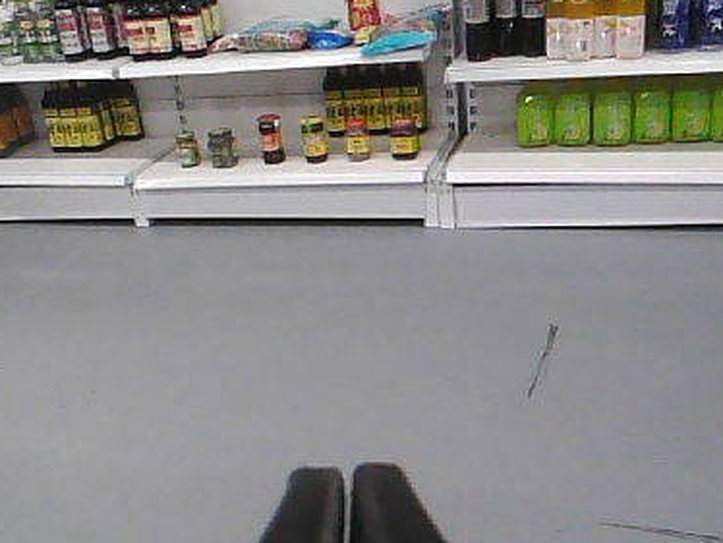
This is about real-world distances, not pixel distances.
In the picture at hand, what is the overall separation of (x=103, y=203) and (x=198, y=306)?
0.748m

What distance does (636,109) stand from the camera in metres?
2.558

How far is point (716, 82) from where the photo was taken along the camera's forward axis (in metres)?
2.494

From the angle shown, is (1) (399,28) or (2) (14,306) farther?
(1) (399,28)

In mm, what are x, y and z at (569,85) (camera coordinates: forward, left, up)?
(2605, -555, 497)

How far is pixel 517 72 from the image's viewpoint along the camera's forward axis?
2.479 meters

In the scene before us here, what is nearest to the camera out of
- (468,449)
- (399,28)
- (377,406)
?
(468,449)

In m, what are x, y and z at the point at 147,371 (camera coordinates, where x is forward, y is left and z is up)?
(2.071, 0.466, -0.220)

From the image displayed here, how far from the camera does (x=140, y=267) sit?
261.7 cm

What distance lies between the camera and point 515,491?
1573 mm

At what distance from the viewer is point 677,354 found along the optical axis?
75.48 inches

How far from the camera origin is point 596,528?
4.843 feet

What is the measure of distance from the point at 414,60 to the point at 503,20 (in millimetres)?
252

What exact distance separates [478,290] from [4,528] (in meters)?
1.165

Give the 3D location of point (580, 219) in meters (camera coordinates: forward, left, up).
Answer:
(2.527, -0.571, 0.136)

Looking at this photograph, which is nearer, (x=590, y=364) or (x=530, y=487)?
(x=530, y=487)

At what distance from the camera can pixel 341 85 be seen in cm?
285.1

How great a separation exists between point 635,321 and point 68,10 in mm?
1874

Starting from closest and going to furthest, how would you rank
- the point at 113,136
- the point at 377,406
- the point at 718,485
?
1. the point at 718,485
2. the point at 377,406
3. the point at 113,136

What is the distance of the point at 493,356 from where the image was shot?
1.983 m

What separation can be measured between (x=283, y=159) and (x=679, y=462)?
1.588 metres

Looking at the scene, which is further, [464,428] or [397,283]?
[397,283]

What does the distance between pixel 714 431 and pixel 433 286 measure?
0.812 meters
